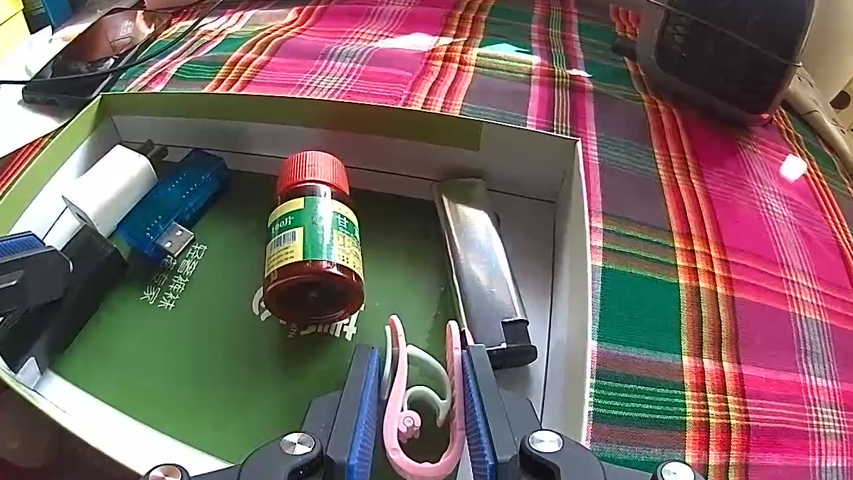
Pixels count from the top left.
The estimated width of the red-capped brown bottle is 3cm.
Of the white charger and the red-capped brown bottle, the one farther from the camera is the white charger.
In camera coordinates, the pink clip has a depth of 12cm.
